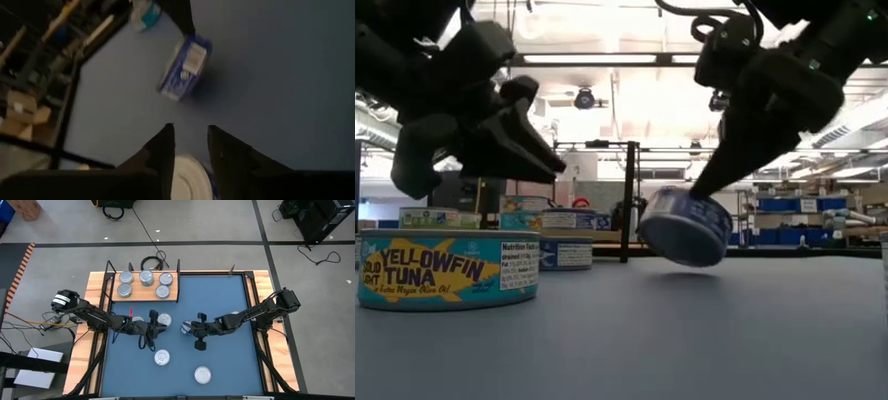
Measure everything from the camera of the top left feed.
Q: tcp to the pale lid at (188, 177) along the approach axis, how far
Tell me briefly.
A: Roughly 3.7 centimetres.
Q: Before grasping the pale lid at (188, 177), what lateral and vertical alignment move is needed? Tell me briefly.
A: Just 0.1 centimetres left and 6.9 centimetres down.
